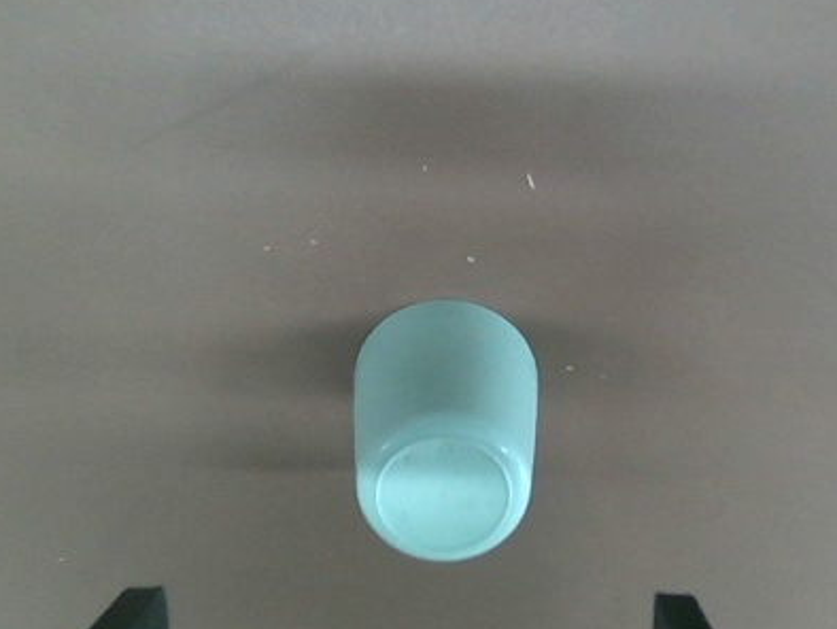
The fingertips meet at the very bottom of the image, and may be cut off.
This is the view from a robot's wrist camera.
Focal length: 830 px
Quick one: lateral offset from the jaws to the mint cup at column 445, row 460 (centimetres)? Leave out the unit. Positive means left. -0.3
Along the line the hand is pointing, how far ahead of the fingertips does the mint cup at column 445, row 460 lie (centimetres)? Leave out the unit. 9.2
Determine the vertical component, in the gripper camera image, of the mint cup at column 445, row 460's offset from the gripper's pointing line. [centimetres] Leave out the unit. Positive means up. 0.4
